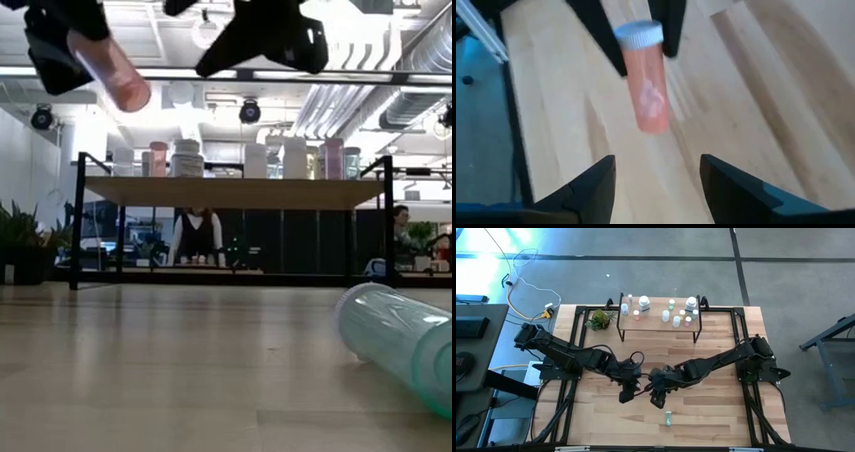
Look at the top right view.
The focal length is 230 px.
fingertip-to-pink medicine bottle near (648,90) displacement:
Left by 0.6 cm, up by 3.0 cm, forward by 2.6 cm
